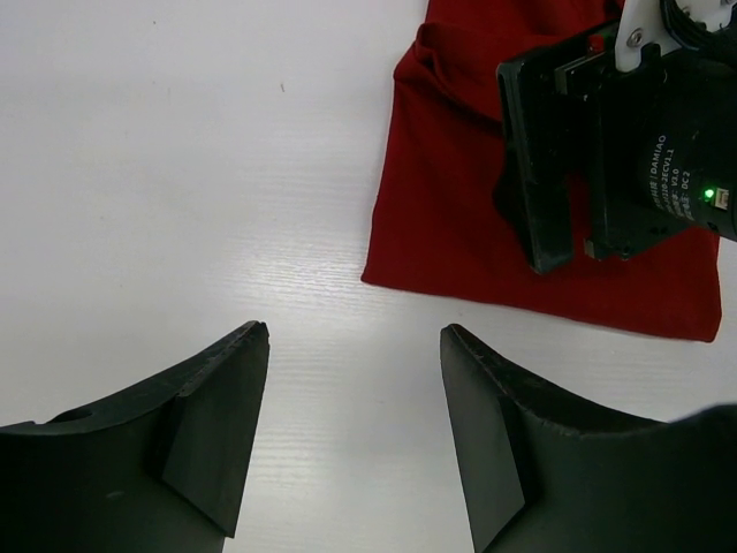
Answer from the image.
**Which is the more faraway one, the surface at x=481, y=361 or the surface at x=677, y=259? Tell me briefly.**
The more distant is the surface at x=677, y=259.

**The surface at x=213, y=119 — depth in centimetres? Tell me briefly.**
Depth: 31.6 centimetres.

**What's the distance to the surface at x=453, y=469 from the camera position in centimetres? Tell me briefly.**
I'd say 29.5 centimetres.

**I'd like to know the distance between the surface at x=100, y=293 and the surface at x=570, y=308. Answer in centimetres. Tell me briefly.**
Straight line: 31.8 centimetres.

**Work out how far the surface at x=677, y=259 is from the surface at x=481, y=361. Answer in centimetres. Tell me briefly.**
roughly 25.1 centimetres

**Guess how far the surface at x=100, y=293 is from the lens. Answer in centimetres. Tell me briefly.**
I'd estimate 31.1 centimetres.

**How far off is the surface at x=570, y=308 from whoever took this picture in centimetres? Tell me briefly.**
Estimated at 28.8 centimetres.

